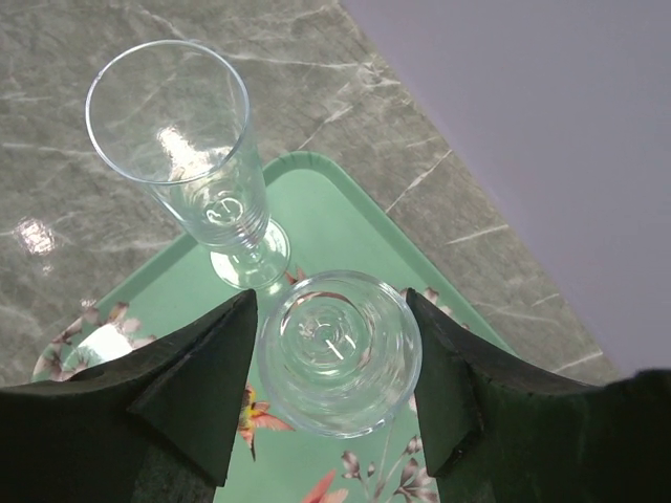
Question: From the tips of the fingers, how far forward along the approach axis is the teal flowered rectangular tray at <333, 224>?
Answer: To be level with the teal flowered rectangular tray at <333, 224>, the gripper must still advance 17.5 centimeters.

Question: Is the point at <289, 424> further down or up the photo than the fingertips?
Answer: In the photo, the point at <289, 424> appears further down.

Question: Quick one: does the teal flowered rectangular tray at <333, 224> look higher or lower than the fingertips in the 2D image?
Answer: The teal flowered rectangular tray at <333, 224> is higher in the 2D image.

